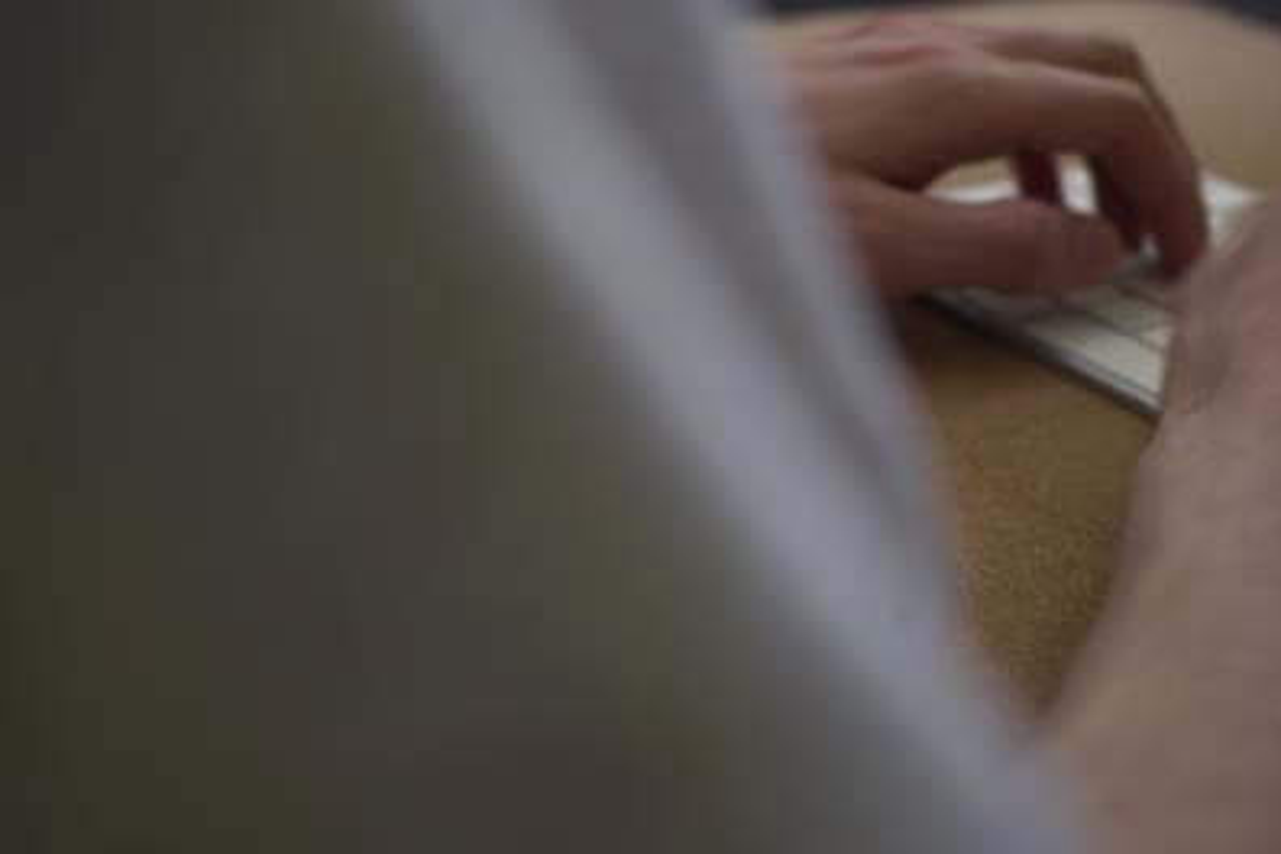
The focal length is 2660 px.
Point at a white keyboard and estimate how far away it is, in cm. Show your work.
Pixel: (1101, 315)
Edge pixels: (949, 308), (1253, 198)
Size in pixels = √((1253 − 949)² + (308 − 198)²) = 323 px
True size ≈ 13.0 cm
Distance from the camera = focal length × true size ÷ size in pixels = 2660 × 13.0 ÷ 323 = 107.1 cm
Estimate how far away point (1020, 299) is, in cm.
109.8
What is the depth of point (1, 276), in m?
0.574
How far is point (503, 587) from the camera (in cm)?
58.4
